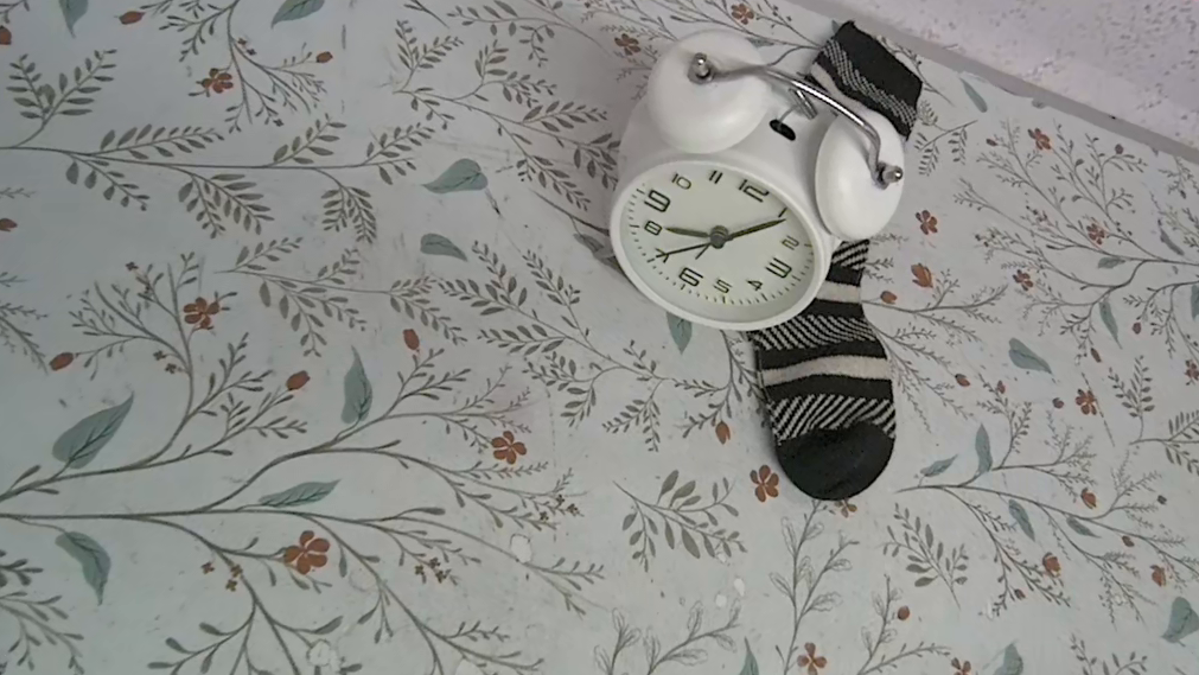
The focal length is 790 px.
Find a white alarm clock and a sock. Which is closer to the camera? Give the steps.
White alarm clock: pixel (760, 173), depth ≈ 31.9 cm
Sock: pixel (823, 365), depth ≈ 41.5 cm
Comparison: 31.9 < 41.5
Closer to the camera: white alarm clock
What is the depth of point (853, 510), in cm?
39.8
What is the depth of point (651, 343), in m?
0.396
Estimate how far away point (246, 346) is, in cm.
33.0
